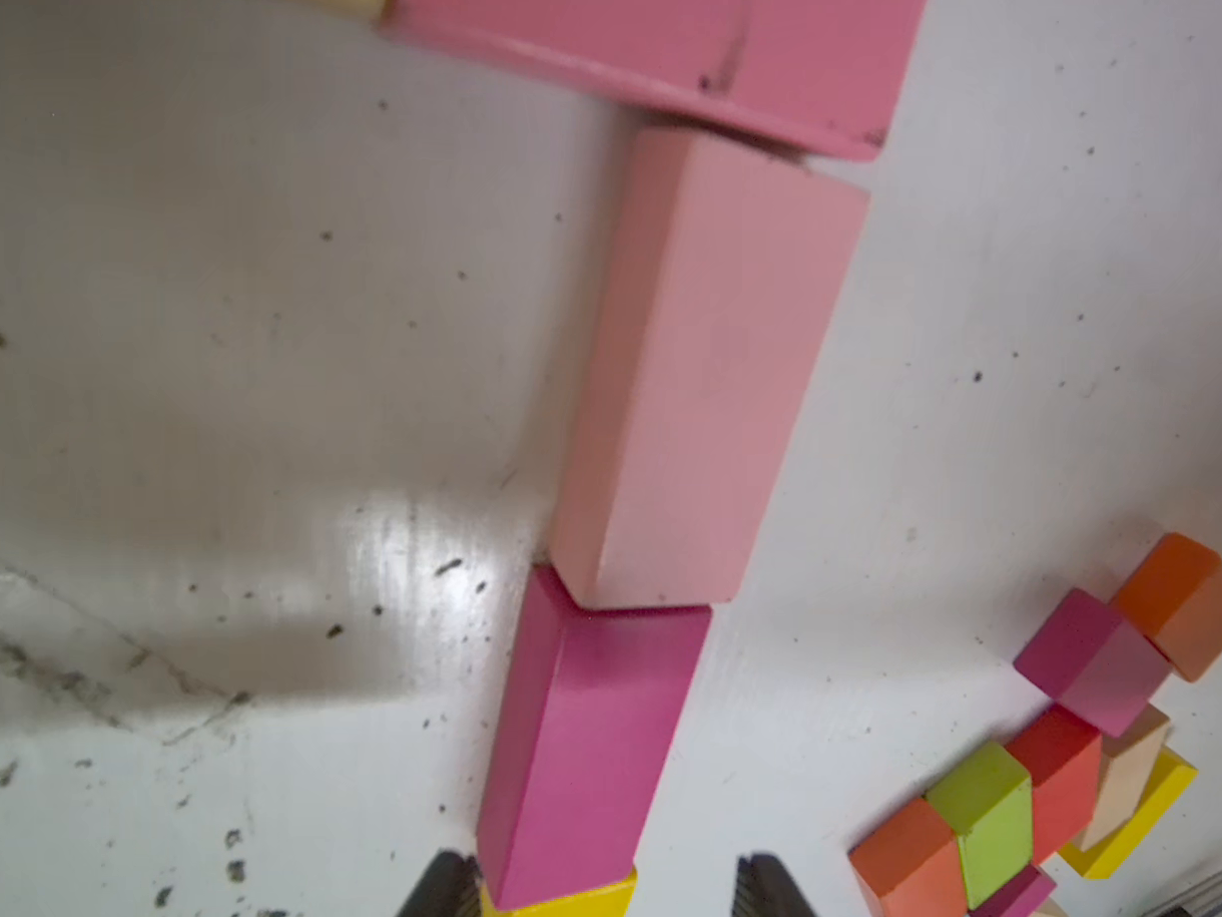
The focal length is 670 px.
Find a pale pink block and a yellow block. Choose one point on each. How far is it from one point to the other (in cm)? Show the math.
Pale pink block: pixel (737, 232), depth ≈ 8.2 cm
Yellow block: pixel (1171, 775), depth ≈ 27.1 cm
Offset in the image plane ≈ 25.0 cm
Depth offset = 27.1 − 8.2 = 18.9 cm
Straight-line distance = √(offset in the image plane² + depth offset²) = √(25.0² + 18.9²) = 31.3 cm
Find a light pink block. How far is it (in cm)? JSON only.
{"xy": [744, 19], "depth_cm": 7.1}
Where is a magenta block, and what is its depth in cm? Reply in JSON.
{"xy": [1091, 662], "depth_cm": 18.5}
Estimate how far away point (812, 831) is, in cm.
19.2
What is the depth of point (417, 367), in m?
0.09
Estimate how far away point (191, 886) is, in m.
0.11
